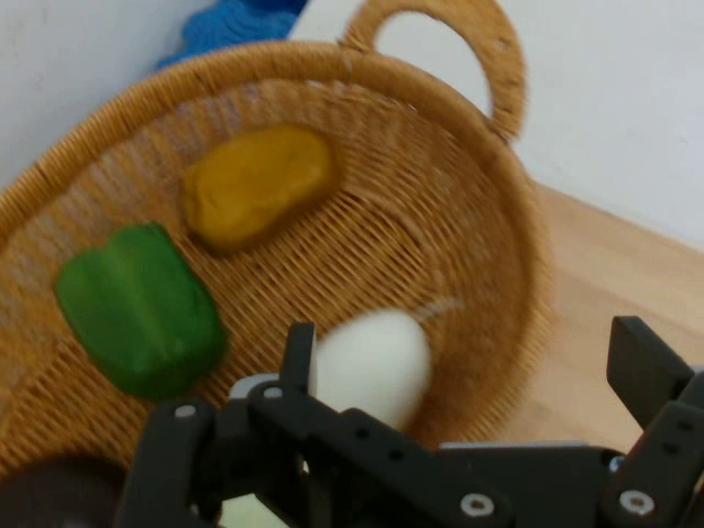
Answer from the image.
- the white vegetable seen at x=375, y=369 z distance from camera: 28.9 centimetres
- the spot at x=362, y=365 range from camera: 29.0 centimetres
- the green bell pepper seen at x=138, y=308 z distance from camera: 31.1 centimetres
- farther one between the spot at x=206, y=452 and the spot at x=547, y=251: the spot at x=547, y=251
